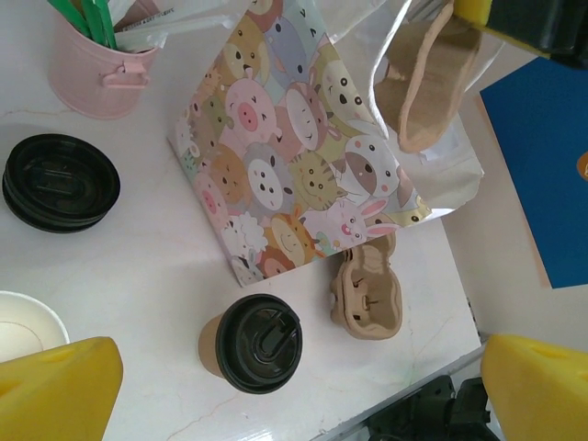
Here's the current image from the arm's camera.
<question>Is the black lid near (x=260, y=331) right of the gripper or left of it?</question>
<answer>My answer: left.</answer>
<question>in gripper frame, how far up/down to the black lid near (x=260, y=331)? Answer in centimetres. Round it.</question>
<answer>Move 16 cm down.</answer>
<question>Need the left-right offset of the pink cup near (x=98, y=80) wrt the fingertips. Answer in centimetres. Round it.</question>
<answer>Approximately 19 cm to the left.</answer>
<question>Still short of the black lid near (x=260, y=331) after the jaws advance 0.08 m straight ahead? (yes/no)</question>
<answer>Yes.</answer>
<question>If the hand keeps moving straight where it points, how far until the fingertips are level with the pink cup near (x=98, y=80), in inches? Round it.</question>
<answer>12 in or so.</answer>
